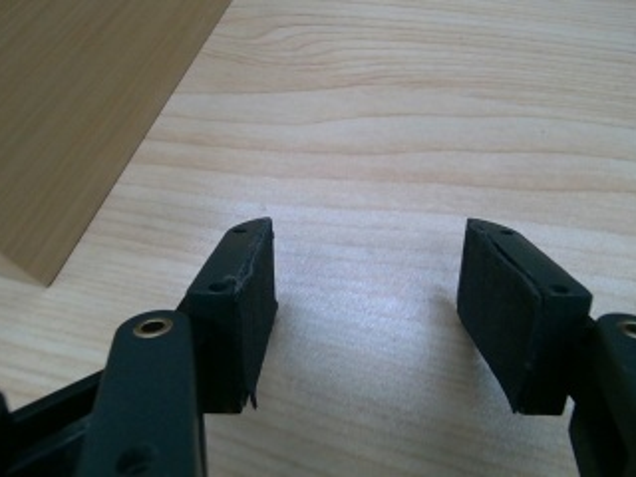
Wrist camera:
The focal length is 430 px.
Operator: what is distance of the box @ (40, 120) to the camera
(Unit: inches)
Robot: Close to 4.0 inches.
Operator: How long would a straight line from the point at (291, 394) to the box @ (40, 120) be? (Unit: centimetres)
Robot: About 8.7 centimetres apart.
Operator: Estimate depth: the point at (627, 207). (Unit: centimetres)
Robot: 12.2 centimetres from the camera.
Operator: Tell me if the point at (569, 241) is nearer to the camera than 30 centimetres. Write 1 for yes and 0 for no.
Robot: 1
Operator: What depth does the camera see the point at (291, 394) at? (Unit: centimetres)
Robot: About 9.9 centimetres from the camera.
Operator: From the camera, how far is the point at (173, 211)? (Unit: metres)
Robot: 0.127 metres.
